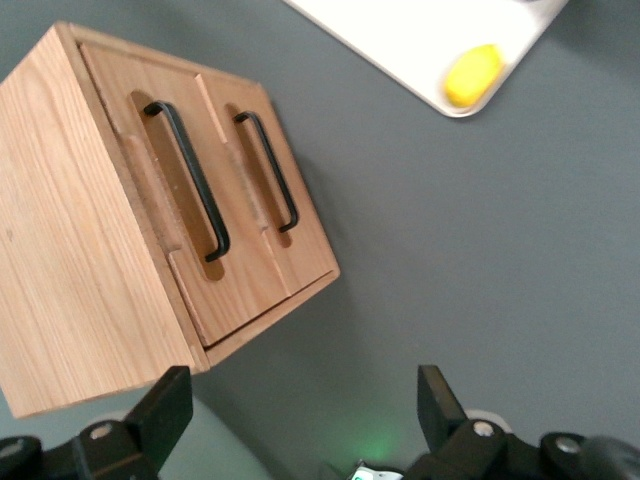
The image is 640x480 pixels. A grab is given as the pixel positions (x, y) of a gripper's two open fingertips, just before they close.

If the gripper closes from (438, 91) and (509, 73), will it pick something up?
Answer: Yes

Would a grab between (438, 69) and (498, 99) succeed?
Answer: Yes

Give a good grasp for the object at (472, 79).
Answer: [[448, 59], [497, 93]]

